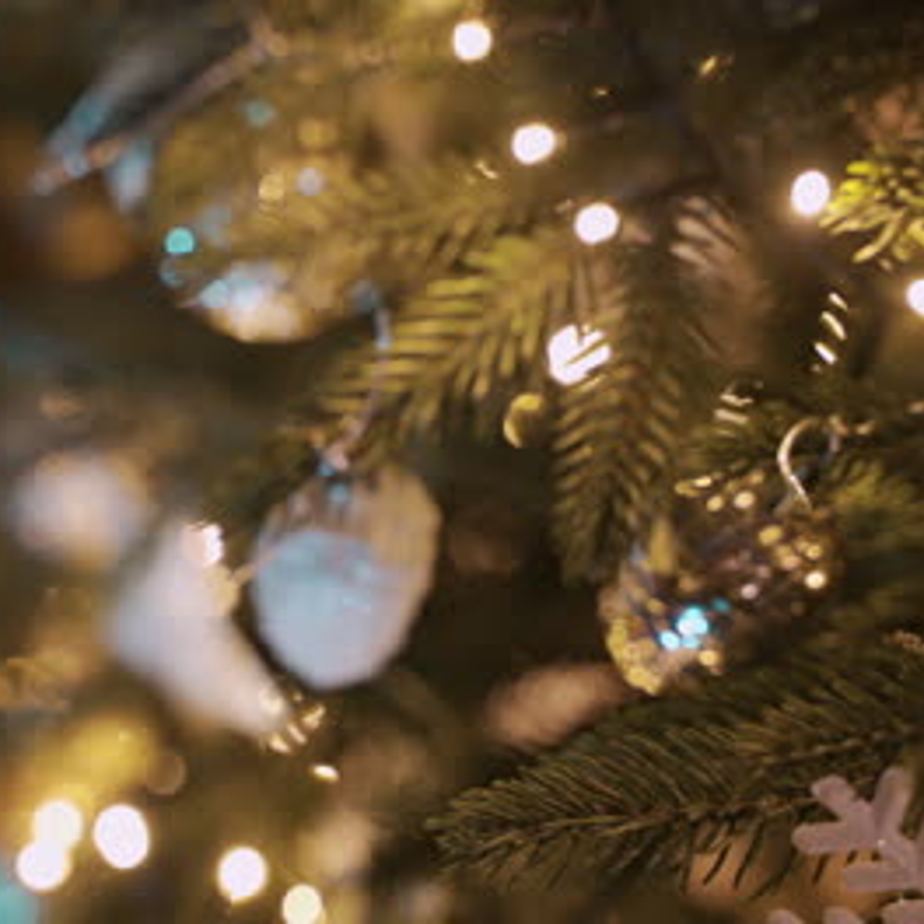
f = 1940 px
The hanging ornament at pixel (715, 579) vs the spot at pixel (351, 747), which is nearer the lens?
The hanging ornament at pixel (715, 579) is in front.
Along the viewing direction, how far away is the pine branch at pixel (628, 411)?
Roughly 0.501 m.
1.2 m — is the spot at pixel (817, 362) closer than that to the camera? (yes/no)
yes
i need the depth for the spot at pixel (589, 134)
0.539 m, roughly.
